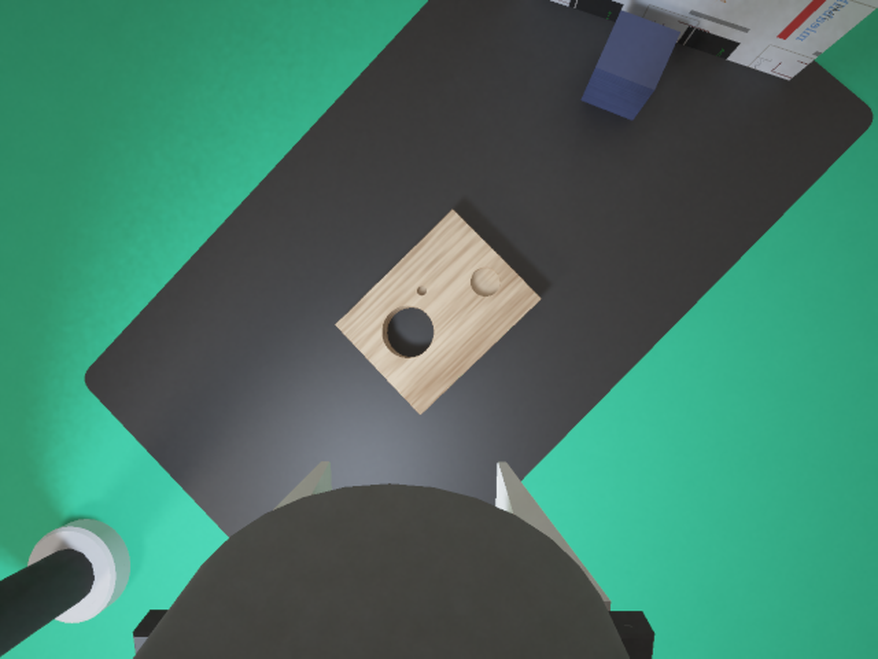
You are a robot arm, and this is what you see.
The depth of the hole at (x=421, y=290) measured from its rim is 0.7 centimeters.
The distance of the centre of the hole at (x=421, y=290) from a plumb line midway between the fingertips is 9.4 centimeters.
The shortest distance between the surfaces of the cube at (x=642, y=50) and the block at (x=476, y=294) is 15.8 centimeters.
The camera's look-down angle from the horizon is 85 degrees.
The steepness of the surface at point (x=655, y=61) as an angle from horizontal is 0 degrees.
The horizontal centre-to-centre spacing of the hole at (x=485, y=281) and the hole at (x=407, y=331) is 8.1 centimeters.
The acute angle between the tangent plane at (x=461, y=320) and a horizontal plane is 0 degrees.
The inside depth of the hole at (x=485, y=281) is 0.8 centimeters.
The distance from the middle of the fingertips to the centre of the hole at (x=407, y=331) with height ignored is 6.7 centimeters.
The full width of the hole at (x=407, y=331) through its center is 4.7 centimeters.
